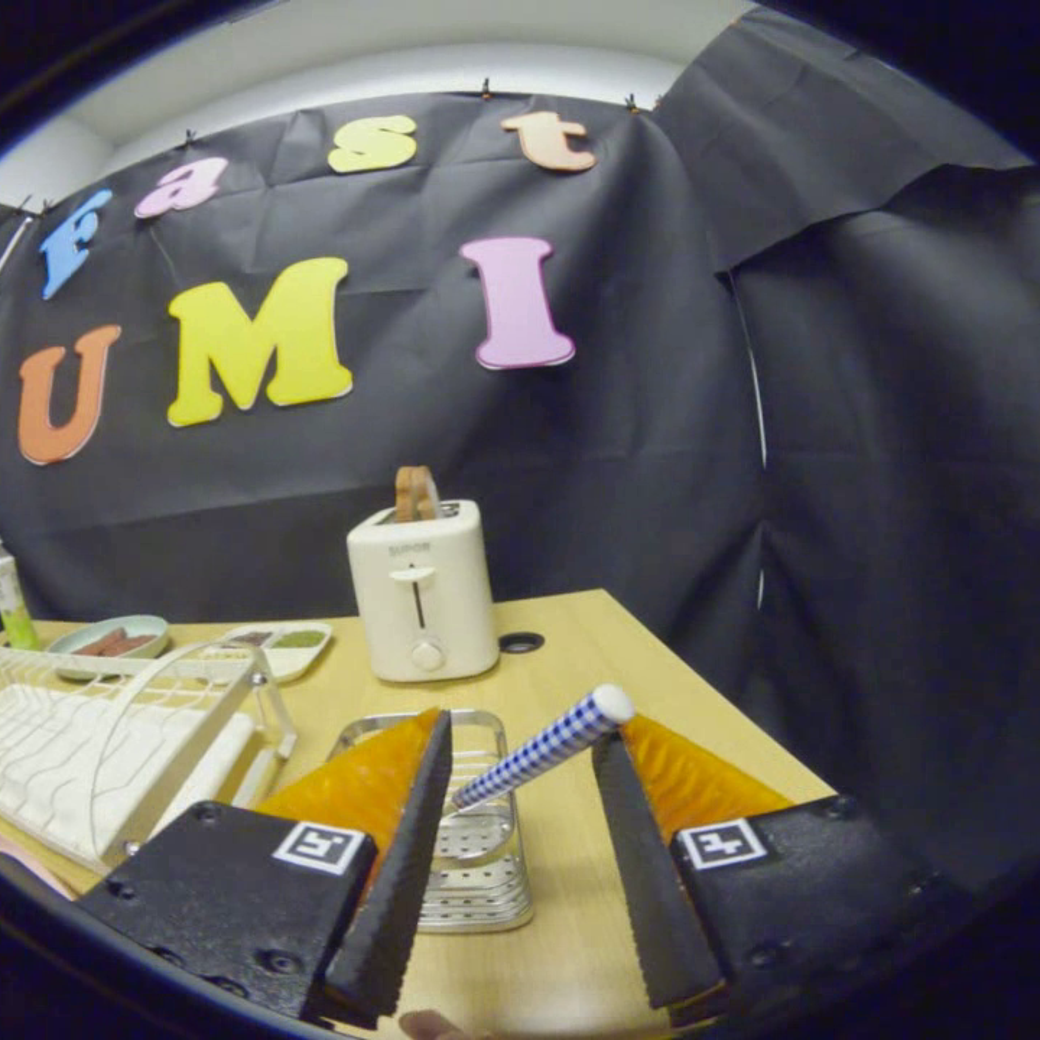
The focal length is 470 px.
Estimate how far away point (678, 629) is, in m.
0.804
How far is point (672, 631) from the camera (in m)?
0.803
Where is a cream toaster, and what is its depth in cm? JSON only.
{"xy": [416, 558], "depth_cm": 37.4}
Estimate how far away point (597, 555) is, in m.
0.772
